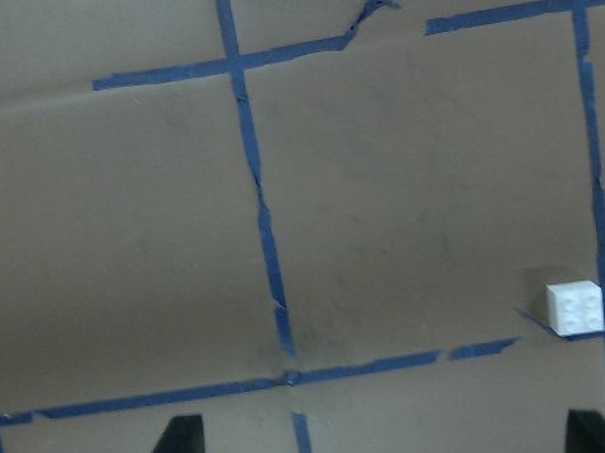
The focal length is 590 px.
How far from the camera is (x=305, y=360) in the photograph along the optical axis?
45.2cm

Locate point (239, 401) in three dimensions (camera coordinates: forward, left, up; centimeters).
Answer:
(46.2, 4.8, -13.4)

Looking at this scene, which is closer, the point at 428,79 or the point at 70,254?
the point at 428,79

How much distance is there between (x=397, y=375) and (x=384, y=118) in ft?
0.634

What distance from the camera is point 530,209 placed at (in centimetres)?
41.9

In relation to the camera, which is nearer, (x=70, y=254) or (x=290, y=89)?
(x=290, y=89)

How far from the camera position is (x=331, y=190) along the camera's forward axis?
42.8cm

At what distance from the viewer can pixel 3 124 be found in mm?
440

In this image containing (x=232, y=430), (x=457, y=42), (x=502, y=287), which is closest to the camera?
(x=457, y=42)

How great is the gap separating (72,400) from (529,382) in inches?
13.79

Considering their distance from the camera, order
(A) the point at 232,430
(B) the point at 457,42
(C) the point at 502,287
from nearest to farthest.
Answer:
1. (B) the point at 457,42
2. (C) the point at 502,287
3. (A) the point at 232,430

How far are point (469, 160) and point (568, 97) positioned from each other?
0.081 metres

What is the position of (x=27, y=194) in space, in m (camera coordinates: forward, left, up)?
(0.448, 0.201, 0.024)

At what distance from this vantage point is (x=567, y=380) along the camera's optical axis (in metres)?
0.438

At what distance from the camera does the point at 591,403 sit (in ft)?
1.443

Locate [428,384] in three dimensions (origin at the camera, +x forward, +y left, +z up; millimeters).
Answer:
(448, -95, -120)

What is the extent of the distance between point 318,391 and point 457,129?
22.1cm

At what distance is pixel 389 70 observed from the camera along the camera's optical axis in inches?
16.16

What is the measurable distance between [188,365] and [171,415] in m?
0.043

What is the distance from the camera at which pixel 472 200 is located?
1.381ft

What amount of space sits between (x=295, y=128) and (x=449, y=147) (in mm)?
111

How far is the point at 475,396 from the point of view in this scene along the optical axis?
44.6cm

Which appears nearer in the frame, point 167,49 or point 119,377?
point 167,49
